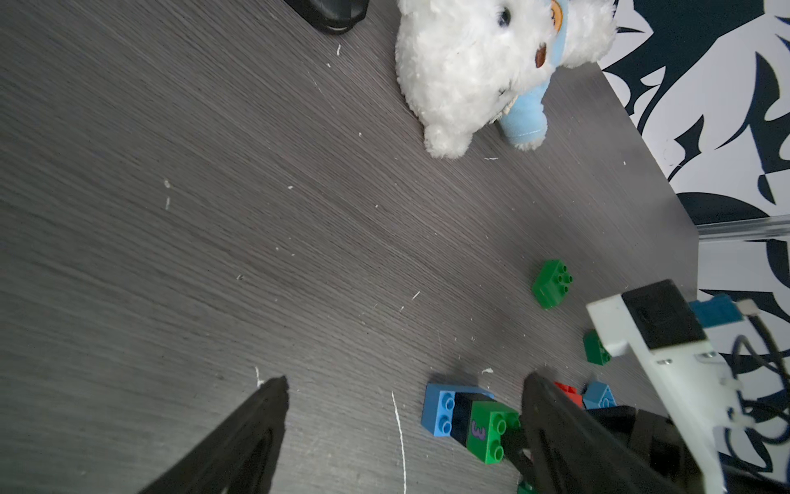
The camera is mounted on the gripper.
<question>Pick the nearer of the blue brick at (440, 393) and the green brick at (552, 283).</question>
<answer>The blue brick is closer.</answer>
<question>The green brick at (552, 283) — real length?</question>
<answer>I'd put the green brick at (552, 283) at 53 millimetres.</answer>
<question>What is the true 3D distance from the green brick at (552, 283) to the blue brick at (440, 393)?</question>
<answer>I get 186 millimetres.</answer>
